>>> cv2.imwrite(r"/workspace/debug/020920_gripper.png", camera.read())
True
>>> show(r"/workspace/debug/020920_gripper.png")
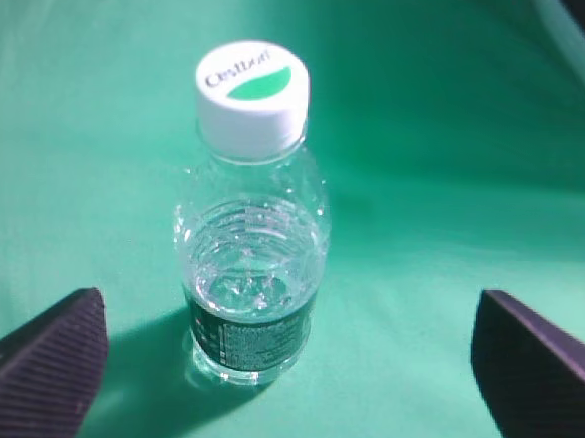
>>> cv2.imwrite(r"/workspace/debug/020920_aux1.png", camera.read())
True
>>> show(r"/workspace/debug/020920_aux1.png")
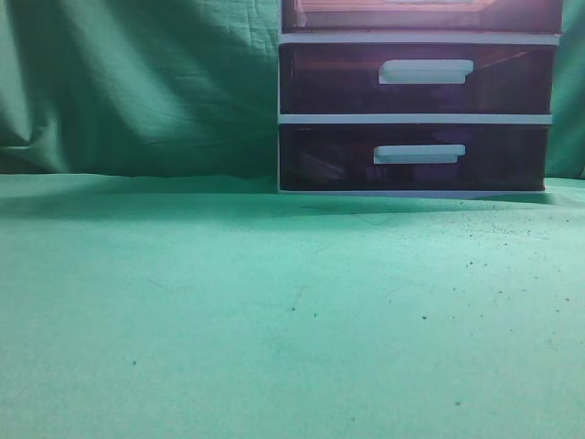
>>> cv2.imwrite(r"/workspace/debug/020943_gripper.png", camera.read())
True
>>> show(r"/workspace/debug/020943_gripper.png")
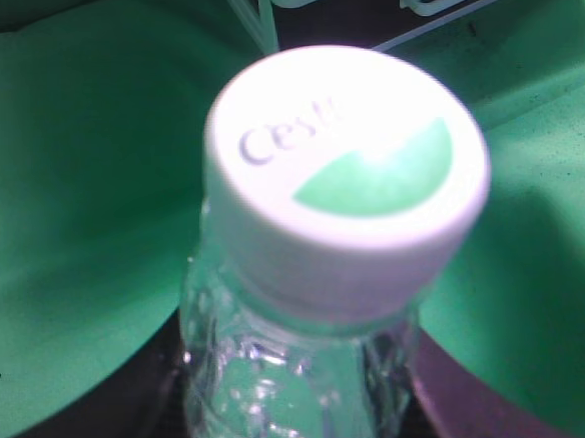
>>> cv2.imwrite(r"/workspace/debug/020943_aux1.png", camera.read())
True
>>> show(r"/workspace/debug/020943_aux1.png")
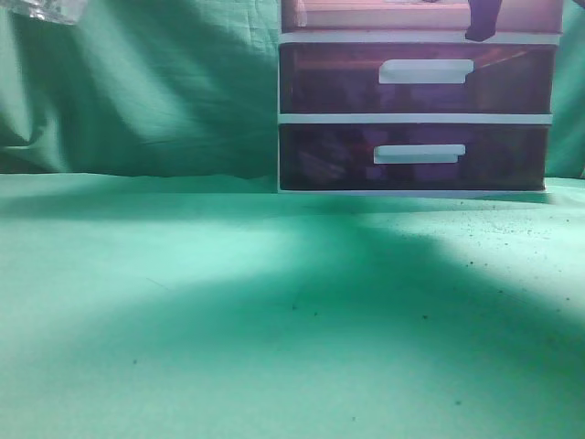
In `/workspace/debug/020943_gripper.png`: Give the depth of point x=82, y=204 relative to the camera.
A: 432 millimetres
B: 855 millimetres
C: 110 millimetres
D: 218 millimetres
A
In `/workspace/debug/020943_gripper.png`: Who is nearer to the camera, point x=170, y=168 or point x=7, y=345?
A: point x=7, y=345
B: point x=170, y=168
A
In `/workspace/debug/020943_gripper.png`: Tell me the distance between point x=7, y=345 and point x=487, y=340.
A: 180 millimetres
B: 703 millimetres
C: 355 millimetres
C
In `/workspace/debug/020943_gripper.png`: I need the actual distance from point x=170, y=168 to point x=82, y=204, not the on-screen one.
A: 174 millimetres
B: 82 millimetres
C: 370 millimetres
B
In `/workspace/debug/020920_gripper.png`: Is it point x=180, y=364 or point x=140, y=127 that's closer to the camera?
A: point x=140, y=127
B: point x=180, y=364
B
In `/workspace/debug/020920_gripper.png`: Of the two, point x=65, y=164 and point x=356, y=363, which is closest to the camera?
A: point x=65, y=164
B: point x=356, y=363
B
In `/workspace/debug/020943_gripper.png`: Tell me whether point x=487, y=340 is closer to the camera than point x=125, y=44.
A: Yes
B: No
A
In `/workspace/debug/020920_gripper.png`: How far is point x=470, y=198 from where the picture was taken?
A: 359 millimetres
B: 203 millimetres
A
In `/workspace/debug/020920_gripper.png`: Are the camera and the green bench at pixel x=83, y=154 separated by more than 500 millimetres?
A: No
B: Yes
A
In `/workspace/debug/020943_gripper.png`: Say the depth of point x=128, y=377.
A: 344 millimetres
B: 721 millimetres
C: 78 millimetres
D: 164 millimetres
C
